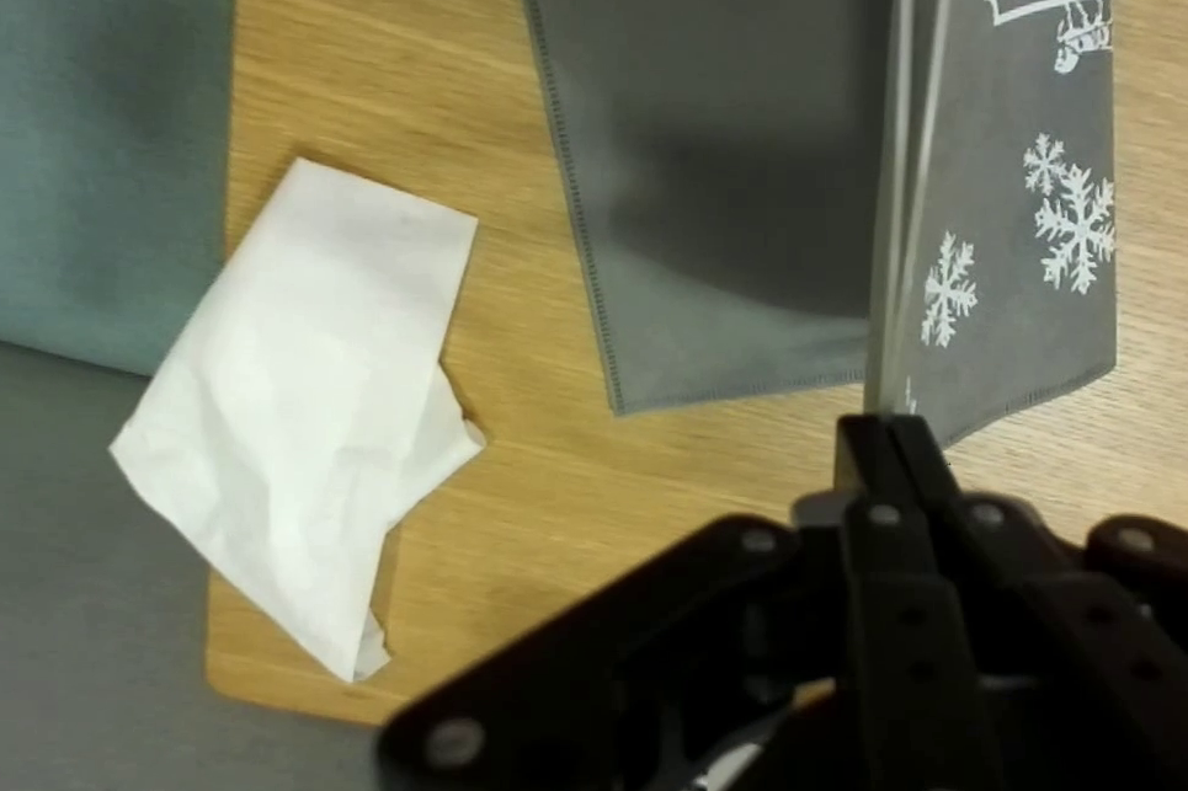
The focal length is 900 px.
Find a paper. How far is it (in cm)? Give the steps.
Position in the image: (294, 434)
Endpoints: (193, 316), (450, 474)
Apparent size = √((450 − 193)² + (474 − 316)²) = 302 px
True size ≈ 10.4 cm
Distance from the camera = focal length × true size ÷ apparent size = 900 × 10.4 ÷ 302 = 31.0 cm
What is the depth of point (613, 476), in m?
0.336
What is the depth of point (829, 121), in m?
0.280
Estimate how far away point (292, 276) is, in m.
0.306
